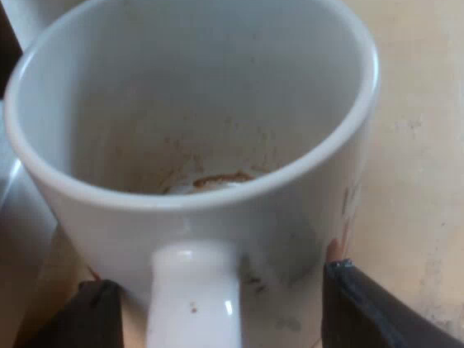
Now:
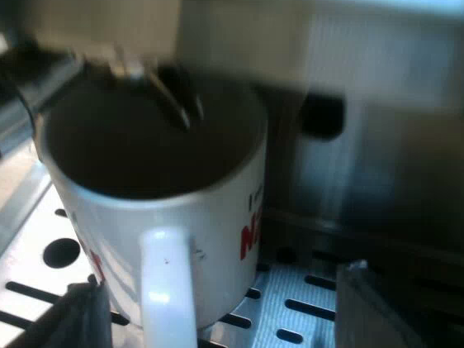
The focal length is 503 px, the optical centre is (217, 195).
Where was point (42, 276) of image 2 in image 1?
out of view
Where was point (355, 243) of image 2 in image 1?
out of view
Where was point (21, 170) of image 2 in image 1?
out of view
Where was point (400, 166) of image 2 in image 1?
out of view
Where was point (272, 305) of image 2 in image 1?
out of view
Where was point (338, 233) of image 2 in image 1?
out of view
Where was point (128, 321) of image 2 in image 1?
out of view
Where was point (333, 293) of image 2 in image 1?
out of view
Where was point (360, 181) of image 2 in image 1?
out of view
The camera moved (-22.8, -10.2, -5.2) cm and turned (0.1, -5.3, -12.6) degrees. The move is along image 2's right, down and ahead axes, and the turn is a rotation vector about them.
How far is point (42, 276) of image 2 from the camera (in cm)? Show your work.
Same point in image 1: out of view, so can't triangulate
Depth ≈ 25.3 cm
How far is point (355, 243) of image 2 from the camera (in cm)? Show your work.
Same point in image 1: out of view, so can't triangulate
Depth ≈ 25.9 cm
